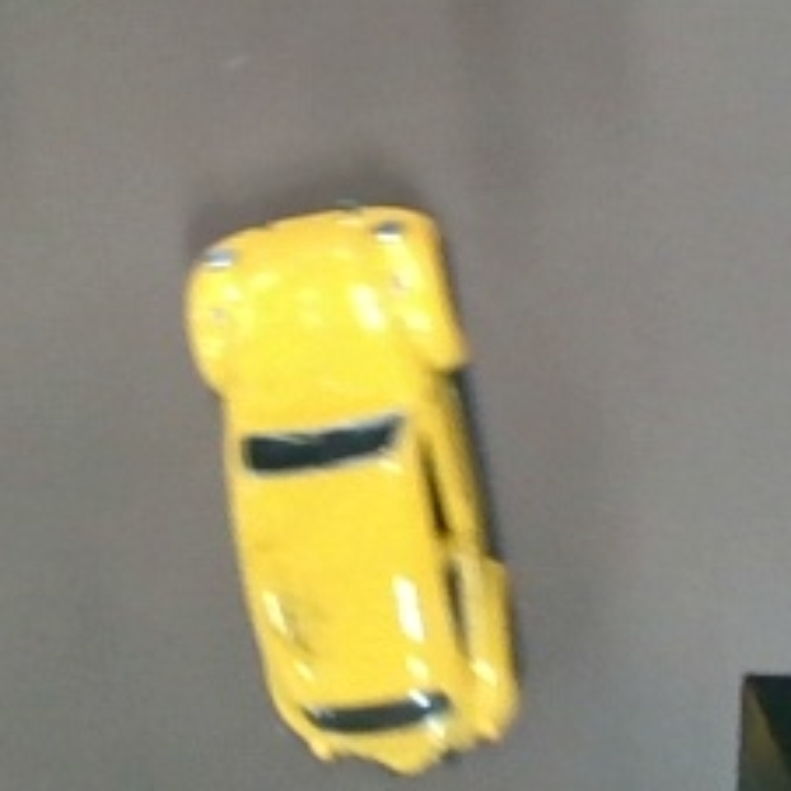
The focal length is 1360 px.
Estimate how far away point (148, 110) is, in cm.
25.5
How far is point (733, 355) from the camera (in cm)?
24.8
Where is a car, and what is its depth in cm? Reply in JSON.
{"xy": [320, 316], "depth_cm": 23.2}
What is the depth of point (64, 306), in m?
0.262
